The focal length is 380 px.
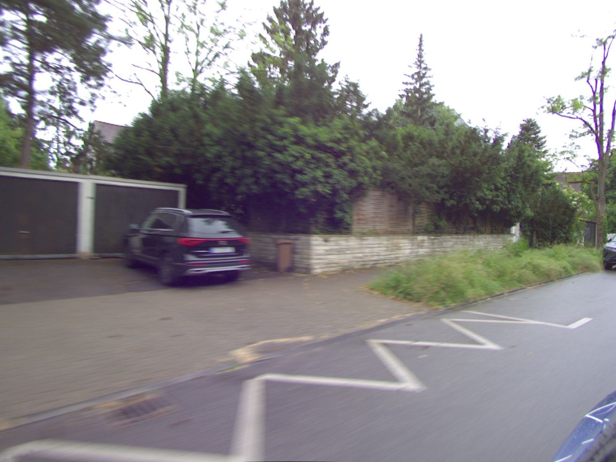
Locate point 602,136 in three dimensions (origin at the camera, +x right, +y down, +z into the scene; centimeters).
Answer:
(1639, -496, 2142)

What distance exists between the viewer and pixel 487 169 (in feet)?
46.7

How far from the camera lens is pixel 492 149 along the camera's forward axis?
14.2 m

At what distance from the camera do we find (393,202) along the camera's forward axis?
558 inches

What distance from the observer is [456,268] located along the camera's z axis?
8453 millimetres

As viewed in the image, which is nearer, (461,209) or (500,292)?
(500,292)

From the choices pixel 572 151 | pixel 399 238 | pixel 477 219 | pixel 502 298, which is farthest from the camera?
pixel 572 151

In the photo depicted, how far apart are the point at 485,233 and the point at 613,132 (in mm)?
9544

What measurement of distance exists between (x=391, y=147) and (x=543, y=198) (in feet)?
50.1

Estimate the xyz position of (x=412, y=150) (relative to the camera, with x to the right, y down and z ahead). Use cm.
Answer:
(457, -323, 1602)

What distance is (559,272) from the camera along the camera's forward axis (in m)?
12.4

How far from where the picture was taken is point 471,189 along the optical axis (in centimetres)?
1542

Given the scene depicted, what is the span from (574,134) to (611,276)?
583 inches

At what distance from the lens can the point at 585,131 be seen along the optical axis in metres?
23.6

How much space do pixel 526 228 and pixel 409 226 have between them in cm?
1429

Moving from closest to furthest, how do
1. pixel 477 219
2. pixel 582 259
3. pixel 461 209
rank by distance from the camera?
pixel 582 259
pixel 461 209
pixel 477 219

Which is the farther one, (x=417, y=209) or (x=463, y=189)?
(x=463, y=189)

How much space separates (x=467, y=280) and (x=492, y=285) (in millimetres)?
1580

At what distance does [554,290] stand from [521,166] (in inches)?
378

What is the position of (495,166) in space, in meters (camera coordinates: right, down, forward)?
(8.49, -2.75, 17.08)

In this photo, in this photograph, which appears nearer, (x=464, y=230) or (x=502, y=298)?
(x=502, y=298)

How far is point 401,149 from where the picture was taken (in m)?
15.7

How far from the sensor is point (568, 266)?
13710mm
